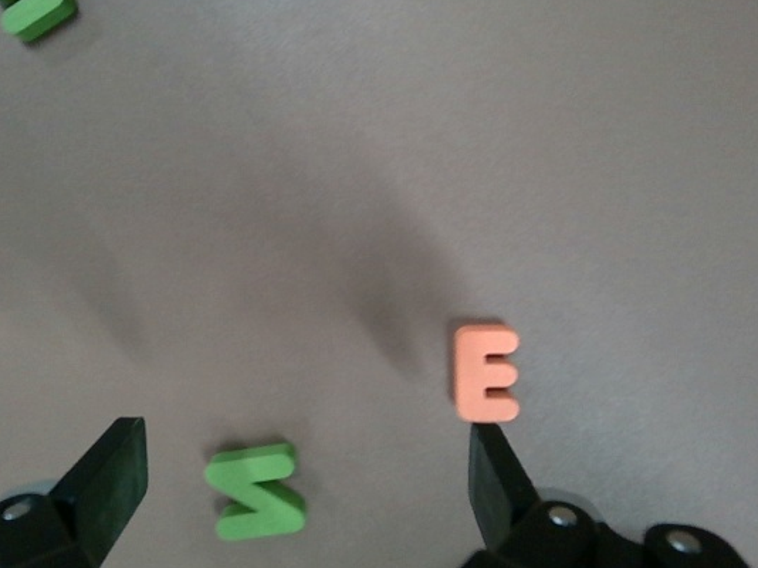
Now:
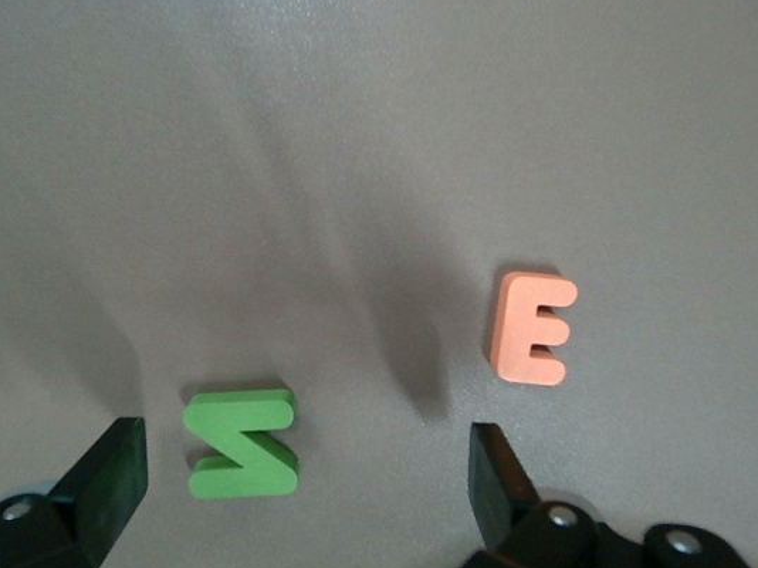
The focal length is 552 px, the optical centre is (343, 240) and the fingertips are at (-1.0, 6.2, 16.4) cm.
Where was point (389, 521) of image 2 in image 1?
[390, 546]
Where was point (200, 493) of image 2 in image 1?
[227, 535]
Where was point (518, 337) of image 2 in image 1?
[473, 381]
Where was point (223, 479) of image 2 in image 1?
[244, 522]
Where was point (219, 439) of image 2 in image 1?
[235, 490]
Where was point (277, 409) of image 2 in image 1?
[281, 461]
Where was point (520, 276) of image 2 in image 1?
[468, 329]
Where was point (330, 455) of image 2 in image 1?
[331, 495]
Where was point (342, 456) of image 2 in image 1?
[342, 495]
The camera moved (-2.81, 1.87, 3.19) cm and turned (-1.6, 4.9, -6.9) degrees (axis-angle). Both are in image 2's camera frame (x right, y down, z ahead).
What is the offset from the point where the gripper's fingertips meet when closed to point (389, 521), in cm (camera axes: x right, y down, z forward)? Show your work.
Same point in image 1: (390, 546)
Lens distortion: small
Corrected for the turn = (390, 546) rotated by (1.6, -4.9, 6.9) degrees = (307, 526)
Disparity in x = 307 - 389 = -82 px
Pixels from centre = 307 - 343 = -36 px
Depth = (focal length × move right - pixels from centre × move ahead) / disparity = (552 × (-2.81) - (-36) × 3.19) / (-82) = (-1551.12 - (-114.84)) / (-82) = -1436.28 / (-82) = 17.5 cm
Right of the camera = (x - centre x) × depth / focal length = (389 - 343) × 17.5 / 552 = 1.5 cm
Down from the camera = (y - centre y) × depth / focal length = (521 - 240) × 17.5 / 552 = 8.9 cm
From the fingertips = (right, down, depth) - fingertips = (1.5, 8.9, 17.5) - (-1.0, 6.2, 16.4) = (2.5, 2.7, 1.1) cm
Between the fingers? no
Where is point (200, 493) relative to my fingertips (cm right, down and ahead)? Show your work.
Same point in image 1: (227, 535)
Lens distortion: small
Corrected for the turn = (227, 535) rotated by (1.6, -4.9, 6.9) degrees = (144, 503)
Disparity in x = 144 - 200 = -56 px
Pixels from centre = 144 - 343 = -199 px
Depth = (focal length × move right - pixels from centre × move ahead) / disparity = (552 × (-2.81) - (-199) × 3.19) / (-56) = (-1551.12 - (-634.81)) / (-56) = -916.31 / (-56) = 16.4 cm
Right of the camera = (x - centre x) × depth / focal length = (200 - 343) × 16.4 / 552 = -4.2 cm
Down from the camera = (y - centre y) × depth / focal length = (493 - 240) × 16.4 / 552 = 7.5 cm
From the fingertips = (right, down, depth) - fingertips = (-4.2, 7.5, 16.4) - (-1.0, 6.2, 16.4) = (-3.2, 1.3, 0.0) cm
Between the fingers? maybe
